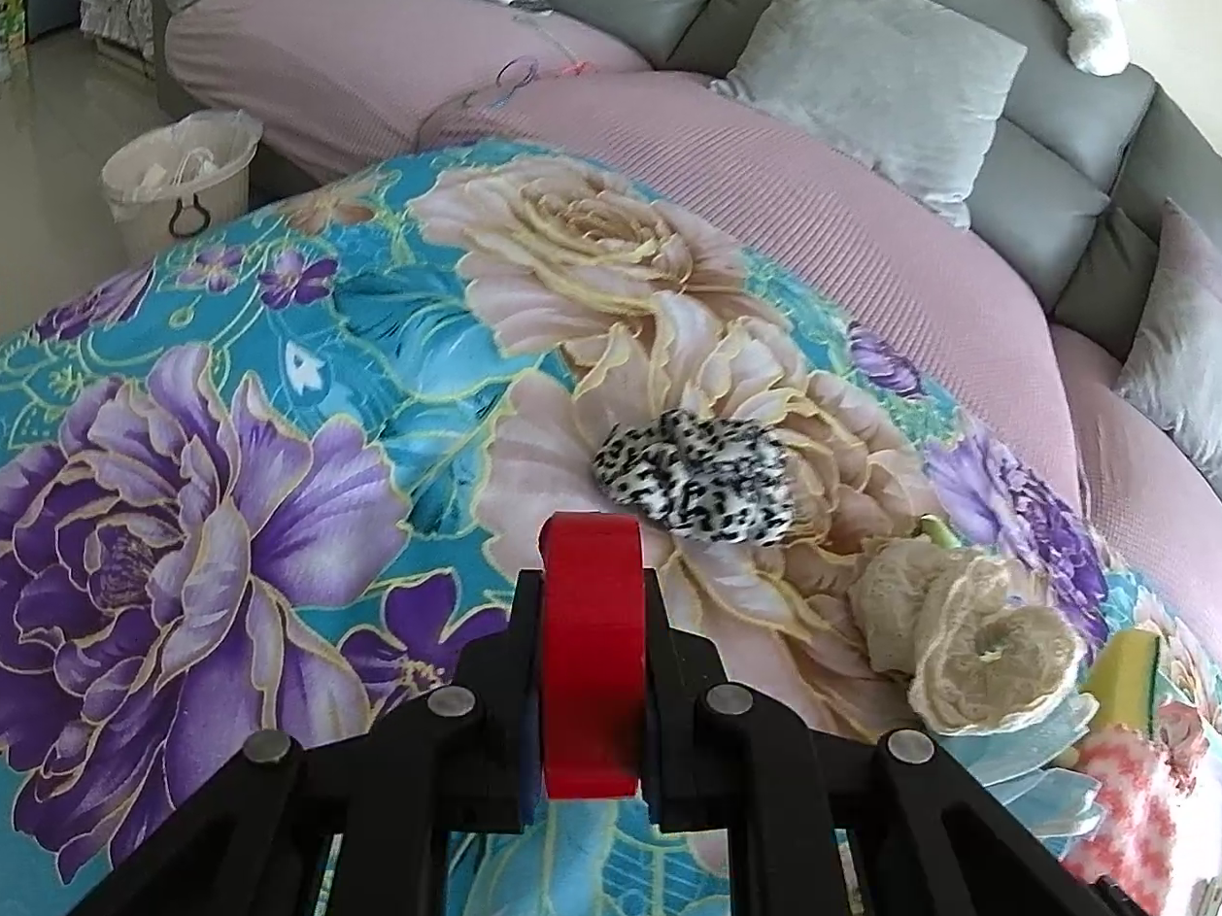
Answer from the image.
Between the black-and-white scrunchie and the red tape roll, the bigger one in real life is the black-and-white scrunchie.
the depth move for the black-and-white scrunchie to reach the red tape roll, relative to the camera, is closer
